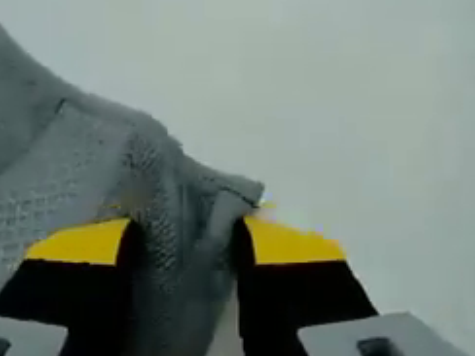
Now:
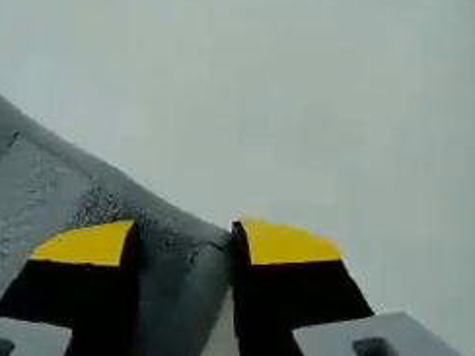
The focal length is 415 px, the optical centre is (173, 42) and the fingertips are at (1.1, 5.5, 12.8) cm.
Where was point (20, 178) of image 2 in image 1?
[68, 140]
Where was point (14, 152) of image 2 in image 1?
[61, 119]
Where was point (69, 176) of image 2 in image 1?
[117, 135]
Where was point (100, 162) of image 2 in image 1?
[150, 119]
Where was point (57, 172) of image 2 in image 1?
[106, 132]
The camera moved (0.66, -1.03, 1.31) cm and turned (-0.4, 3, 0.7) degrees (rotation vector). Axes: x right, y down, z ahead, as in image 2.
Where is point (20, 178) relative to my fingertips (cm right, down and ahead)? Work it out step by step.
In image 1: (68, 140)
Lens distortion: too large to triangulate
Depth ~ 13.6 cm
Right of the camera ~ -5.5 cm
Down from the camera ~ 4.9 cm
From the fingertips = (right, down, depth) - fingertips = (-5.5, 4.9, 13.6) - (1.1, 5.5, 12.8) = (-6.6, -0.6, 0.8) cm
Between the fingers? no
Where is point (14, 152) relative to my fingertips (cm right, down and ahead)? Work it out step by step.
In image 1: (61, 119)
Lens distortion: too large to triangulate
Depth ~ 14.4 cm
Right of the camera ~ -6.0 cm
Down from the camera ~ 4.2 cm
From the fingertips = (right, down, depth) - fingertips = (-6.0, 4.2, 14.4) - (1.1, 5.5, 12.8) = (-7.1, -1.3, 1.6) cm
Between the fingers? no
